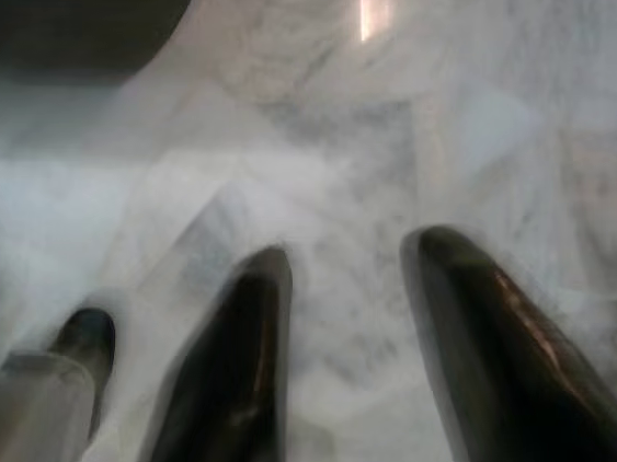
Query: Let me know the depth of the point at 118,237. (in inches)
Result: about 23.8in
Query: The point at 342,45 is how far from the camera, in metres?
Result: about 0.676m
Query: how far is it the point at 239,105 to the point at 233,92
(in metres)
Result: about 0.020m
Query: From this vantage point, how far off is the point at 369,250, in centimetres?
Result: about 69.3cm
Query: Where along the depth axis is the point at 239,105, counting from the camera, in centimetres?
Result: about 63.9cm
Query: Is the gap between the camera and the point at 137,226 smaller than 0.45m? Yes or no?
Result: no
